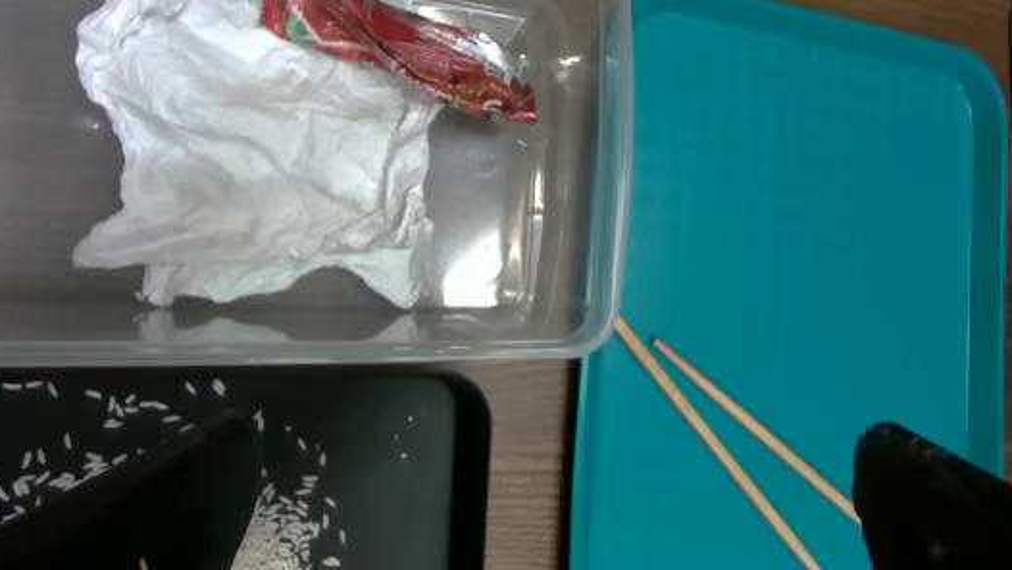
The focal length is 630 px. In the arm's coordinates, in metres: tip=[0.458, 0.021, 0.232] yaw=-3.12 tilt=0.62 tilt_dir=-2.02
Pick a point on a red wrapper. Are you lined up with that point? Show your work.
Red wrapper: pixel (320, 12)
Where the gripper would land, going straight down: (427, 342)
Error right in the picture ≈ -0.050 m
Error up in the picture ≈ 0.146 m
Picture right, in the arm's axes = (cos(yaw), sin(yaw)) = (cos(-3.12), sin(-3.12)) = (-1.000, -0.022)
Picture up, in the arm's axes = (-sin(yaw), cos(yaw)) = (0.022, -1.000)
Move = error right × picture right + error up × picture up = -0.050 × (-1.000, -0.022) + 0.146 × (0.022, -1.000) = (0.053, -0.145) m
New position = tip + move = (0.458, 0.021) + (0.053, -0.145) = (0.511, -0.124) m
Length of the move = √(0.053² + (-0.145)²) = 0.154 m
Lined up (within 0.02 m)? 0.154 ≥ 0.02, so no
